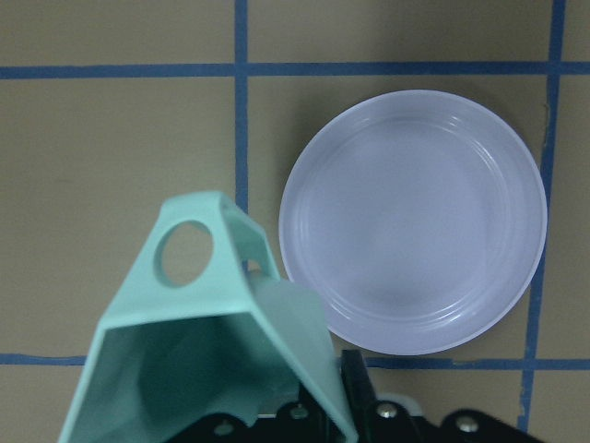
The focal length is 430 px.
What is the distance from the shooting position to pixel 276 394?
8.41 inches

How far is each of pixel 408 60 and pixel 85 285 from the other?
0.316 metres

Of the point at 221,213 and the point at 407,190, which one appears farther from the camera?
the point at 407,190

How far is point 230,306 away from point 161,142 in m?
0.246

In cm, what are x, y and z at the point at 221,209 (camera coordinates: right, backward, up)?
(-3.0, -17.0, 0.5)

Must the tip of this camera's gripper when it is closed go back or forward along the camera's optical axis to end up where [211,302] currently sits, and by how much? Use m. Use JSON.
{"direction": "back", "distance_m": 0.032}

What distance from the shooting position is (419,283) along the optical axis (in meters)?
0.345

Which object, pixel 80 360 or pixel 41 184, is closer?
pixel 41 184

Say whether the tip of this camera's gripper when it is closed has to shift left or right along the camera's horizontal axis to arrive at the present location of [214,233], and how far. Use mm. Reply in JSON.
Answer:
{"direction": "left", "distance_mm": 42}

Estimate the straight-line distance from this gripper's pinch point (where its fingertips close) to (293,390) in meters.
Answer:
0.062

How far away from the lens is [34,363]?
0.368m

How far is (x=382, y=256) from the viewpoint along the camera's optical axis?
13.47 inches

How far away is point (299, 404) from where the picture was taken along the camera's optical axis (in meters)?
0.116

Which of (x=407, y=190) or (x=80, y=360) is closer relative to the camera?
(x=407, y=190)

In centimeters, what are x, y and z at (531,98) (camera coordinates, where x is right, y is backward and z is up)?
(17.9, -32.6, 9.5)

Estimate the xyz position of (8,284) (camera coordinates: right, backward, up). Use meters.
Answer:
(-0.242, -0.358, -0.052)

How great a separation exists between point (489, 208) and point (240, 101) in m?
0.211

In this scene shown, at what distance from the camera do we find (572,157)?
332 millimetres

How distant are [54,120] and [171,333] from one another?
248 millimetres

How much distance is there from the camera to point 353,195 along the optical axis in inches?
13.17

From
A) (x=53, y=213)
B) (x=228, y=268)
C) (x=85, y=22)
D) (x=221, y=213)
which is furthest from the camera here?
(x=53, y=213)

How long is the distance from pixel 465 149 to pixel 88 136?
293mm

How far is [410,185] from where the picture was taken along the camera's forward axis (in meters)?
0.334

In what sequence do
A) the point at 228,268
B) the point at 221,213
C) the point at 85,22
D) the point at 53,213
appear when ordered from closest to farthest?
the point at 228,268
the point at 221,213
the point at 85,22
the point at 53,213

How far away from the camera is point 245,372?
0.725ft

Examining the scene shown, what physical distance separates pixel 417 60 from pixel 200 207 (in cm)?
23.1

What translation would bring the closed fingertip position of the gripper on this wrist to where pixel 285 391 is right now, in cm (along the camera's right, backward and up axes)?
(-1.9, -5.4, -2.7)
